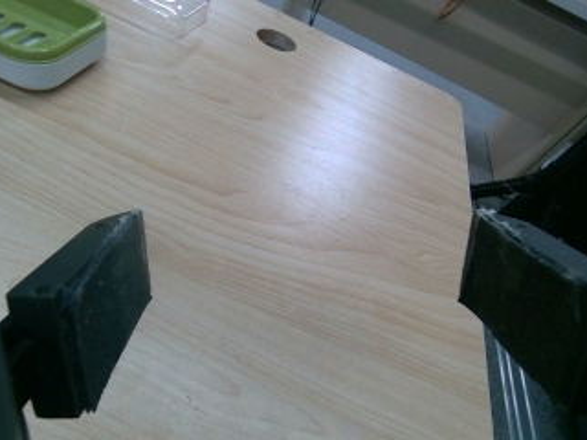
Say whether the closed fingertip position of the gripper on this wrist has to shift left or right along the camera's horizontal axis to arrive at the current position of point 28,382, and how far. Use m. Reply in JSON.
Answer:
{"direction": "left", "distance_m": 0.049}

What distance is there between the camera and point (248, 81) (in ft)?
1.265

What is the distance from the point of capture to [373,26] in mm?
1337

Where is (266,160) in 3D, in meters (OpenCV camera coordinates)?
(-0.021, -0.048, 0.318)

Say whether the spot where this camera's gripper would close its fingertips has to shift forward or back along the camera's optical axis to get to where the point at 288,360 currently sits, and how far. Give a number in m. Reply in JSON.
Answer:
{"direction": "forward", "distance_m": 0.103}

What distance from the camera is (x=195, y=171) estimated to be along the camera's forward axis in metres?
0.284

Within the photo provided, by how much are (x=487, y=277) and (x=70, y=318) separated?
8.8 centimetres

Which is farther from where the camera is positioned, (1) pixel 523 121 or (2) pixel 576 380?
(1) pixel 523 121

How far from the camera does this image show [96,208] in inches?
9.34

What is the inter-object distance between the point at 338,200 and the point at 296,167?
44 millimetres

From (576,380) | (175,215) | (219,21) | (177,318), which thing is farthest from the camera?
(219,21)

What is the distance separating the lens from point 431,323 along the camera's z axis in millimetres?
265

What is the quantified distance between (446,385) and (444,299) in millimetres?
64

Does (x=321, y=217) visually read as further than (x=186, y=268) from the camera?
Yes

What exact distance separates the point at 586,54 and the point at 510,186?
429mm

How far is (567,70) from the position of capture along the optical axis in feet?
4.041

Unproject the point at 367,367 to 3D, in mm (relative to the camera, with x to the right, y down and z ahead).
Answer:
(42, 84, 228)

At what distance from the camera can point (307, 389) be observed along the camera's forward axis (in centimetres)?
20.8

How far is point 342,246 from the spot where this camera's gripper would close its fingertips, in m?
0.173

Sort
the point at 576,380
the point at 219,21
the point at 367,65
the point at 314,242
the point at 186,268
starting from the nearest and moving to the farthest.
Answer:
the point at 576,380 → the point at 186,268 → the point at 314,242 → the point at 219,21 → the point at 367,65

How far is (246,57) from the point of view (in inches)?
16.41

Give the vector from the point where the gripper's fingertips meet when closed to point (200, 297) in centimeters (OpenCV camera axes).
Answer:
(-5.8, 3.5, 10.9)

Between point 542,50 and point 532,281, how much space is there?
1.442 metres

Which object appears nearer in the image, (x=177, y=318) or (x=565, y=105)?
(x=177, y=318)

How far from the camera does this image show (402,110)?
44.9 centimetres

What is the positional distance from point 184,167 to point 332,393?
178mm

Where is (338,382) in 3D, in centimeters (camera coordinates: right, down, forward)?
(2.4, 8.8, 21.6)
